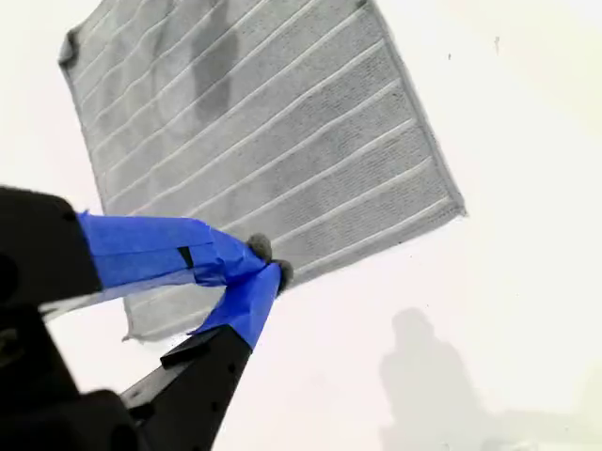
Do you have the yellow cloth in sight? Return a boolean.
False

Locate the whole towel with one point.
[282, 121]

